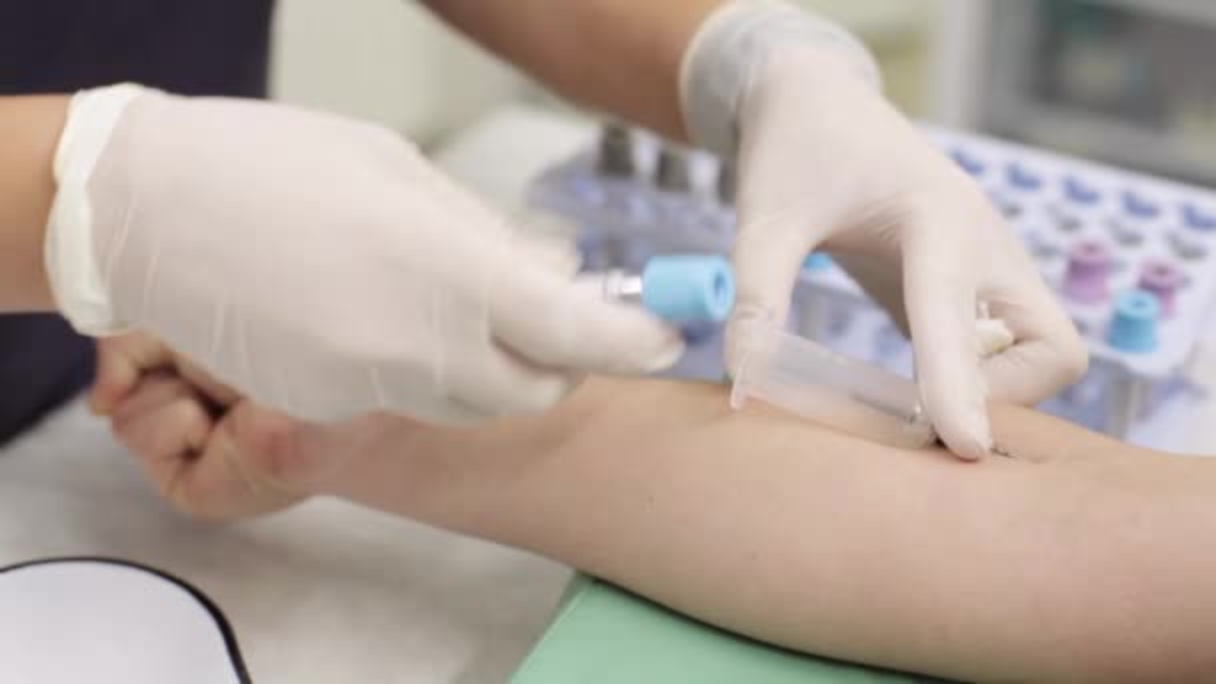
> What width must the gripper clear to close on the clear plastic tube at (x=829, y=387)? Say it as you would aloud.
Two centimetres
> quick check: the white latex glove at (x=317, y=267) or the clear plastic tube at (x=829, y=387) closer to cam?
The white latex glove
